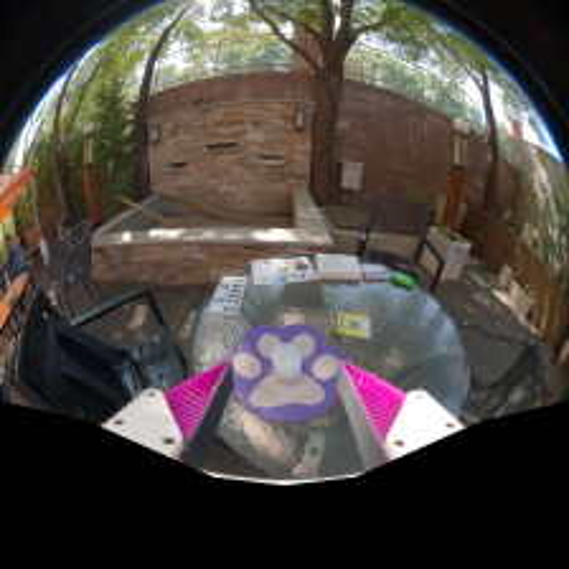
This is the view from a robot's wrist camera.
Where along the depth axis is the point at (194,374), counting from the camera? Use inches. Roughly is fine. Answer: 17 inches.
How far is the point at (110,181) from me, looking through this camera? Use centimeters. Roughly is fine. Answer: 221 centimeters.
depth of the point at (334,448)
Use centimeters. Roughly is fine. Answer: 31 centimeters.
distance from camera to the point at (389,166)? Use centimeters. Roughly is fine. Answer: 301 centimeters.
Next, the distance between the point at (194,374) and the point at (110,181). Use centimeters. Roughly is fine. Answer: 344 centimeters.
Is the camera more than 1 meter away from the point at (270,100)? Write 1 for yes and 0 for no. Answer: 1
